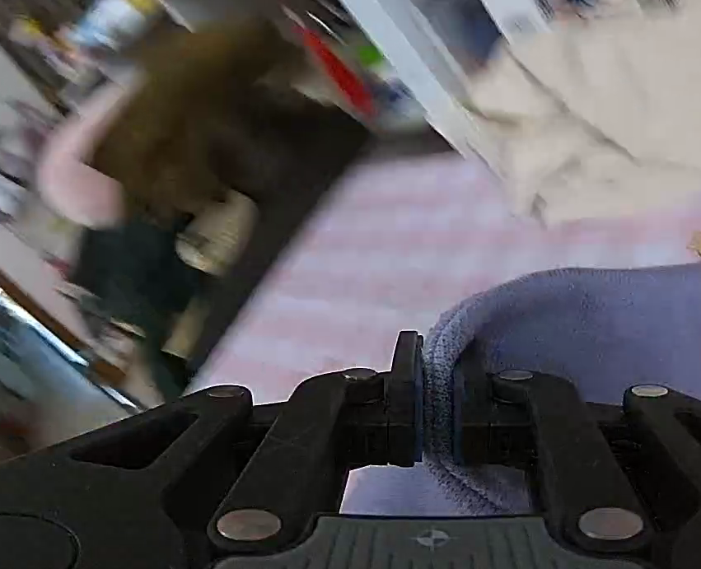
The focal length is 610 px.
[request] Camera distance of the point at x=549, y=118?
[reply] The point at x=549, y=118 sits about 40.6 centimeters away.
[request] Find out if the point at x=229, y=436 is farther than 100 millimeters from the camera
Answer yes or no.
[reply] no
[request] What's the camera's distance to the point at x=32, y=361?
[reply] The depth is 374.1 centimeters.
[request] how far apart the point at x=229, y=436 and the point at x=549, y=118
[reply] About 38.3 centimeters.
